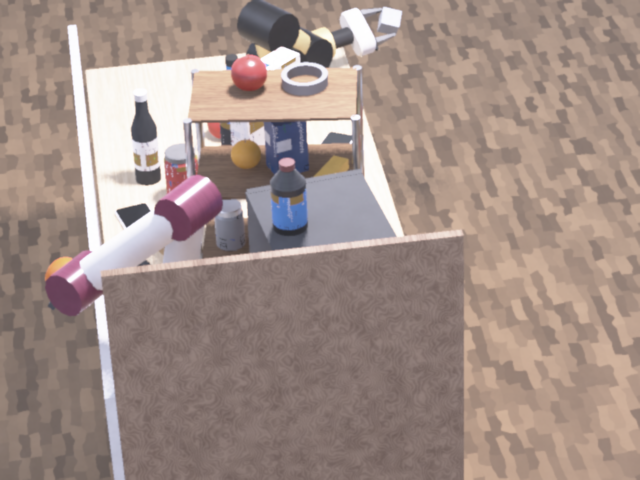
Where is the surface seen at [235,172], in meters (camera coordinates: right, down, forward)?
(-0.181, -0.145, 4.574)

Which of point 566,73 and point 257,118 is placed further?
point 566,73

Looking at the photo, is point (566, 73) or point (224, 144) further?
point (566, 73)

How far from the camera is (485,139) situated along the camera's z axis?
6.203 m

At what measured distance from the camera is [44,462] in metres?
5.066

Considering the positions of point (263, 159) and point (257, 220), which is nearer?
point (257, 220)

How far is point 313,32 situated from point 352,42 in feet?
0.350

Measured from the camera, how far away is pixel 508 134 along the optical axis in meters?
6.221

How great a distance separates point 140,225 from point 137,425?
0.385 m

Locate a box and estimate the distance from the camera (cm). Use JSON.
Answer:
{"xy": [286, 144], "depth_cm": 450.8}

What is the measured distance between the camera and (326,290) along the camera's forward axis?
399.3 centimetres

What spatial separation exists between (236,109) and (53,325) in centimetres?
131.2

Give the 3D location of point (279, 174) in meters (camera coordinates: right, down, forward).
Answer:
(-0.078, -0.126, 4.121)

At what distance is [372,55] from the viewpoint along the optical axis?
6.644m

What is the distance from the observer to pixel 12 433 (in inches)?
203.20

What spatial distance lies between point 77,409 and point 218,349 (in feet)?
4.196

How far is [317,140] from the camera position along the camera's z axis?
5046 mm

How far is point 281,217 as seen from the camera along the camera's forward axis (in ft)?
13.615
